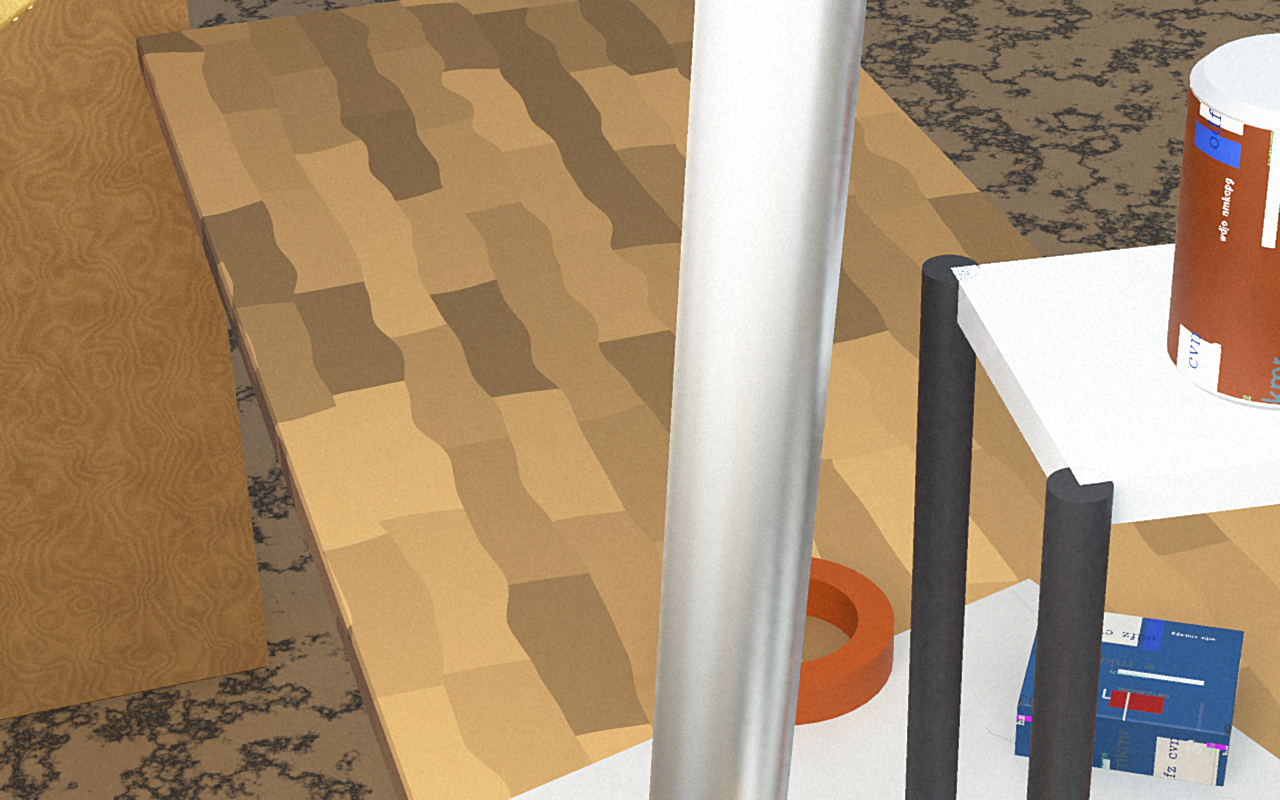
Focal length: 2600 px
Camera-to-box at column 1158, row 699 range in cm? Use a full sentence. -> The depth of the box at column 1158, row 699 is 122 cm.
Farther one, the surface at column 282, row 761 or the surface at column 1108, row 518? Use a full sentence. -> Comparing the surface at column 1108, row 518 and the surface at column 282, row 761, the more distant object is the surface at column 282, row 761.
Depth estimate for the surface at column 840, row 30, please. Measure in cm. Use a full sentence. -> Relative to the camera, the surface at column 840, row 30 sits at a depth of 71 cm.
